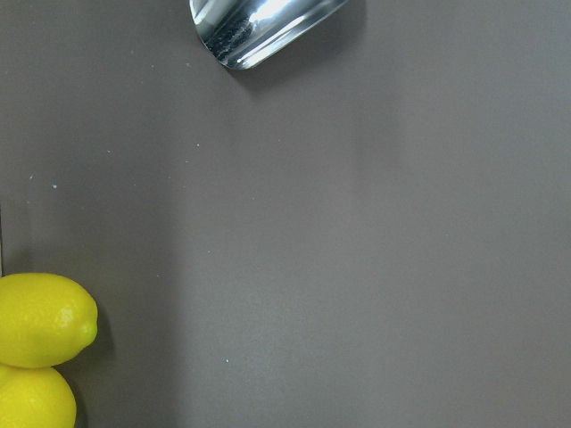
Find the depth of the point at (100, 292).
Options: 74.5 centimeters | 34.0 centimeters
34.0 centimeters

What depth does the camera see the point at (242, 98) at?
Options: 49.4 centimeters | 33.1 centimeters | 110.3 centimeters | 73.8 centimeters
33.1 centimeters

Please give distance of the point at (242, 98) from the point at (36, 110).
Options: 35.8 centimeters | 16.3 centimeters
16.3 centimeters

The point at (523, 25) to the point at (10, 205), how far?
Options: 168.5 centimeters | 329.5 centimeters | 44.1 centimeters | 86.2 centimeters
44.1 centimeters

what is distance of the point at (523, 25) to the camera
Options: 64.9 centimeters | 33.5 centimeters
33.5 centimeters

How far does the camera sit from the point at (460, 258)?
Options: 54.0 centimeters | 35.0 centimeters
35.0 centimeters

